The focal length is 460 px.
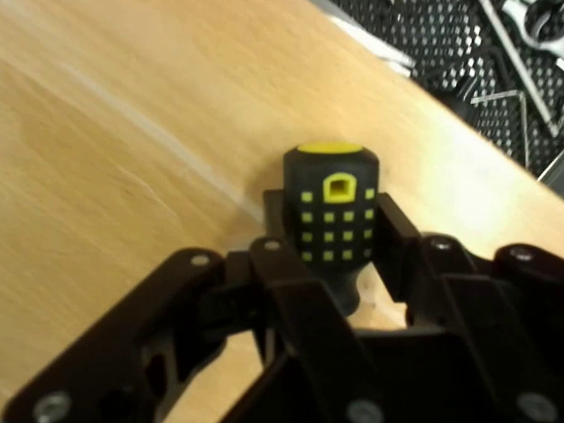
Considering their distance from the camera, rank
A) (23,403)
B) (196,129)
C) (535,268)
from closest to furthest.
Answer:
(23,403)
(535,268)
(196,129)

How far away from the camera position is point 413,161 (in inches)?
6.70

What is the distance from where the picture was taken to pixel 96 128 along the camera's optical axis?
15.3cm

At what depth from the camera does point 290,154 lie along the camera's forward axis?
5.89 inches

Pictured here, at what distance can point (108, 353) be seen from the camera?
0.284 ft

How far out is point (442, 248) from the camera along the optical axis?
12.2 centimetres

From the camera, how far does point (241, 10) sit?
0.149 m

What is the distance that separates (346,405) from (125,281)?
0.384ft

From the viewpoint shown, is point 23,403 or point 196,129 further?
point 196,129

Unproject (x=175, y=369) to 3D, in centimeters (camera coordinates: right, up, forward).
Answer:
(-2.5, -3.6, 10.6)

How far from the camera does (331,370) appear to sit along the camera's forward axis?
0.255ft

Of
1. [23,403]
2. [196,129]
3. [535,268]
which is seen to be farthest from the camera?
[196,129]

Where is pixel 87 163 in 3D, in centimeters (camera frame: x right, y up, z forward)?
(-6.7, 1.6, 15.6)

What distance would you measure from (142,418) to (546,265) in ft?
0.327

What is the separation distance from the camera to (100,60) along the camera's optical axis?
14.8cm

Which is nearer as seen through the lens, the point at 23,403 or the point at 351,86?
the point at 23,403

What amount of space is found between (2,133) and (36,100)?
0.64 inches

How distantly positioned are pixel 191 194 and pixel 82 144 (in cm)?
4.0

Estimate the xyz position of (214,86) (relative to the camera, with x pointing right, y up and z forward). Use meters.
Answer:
(-0.023, 0.042, 0.154)

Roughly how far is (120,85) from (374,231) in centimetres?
9.6

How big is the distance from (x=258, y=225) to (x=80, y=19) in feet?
0.295

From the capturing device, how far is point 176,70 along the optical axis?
152 mm
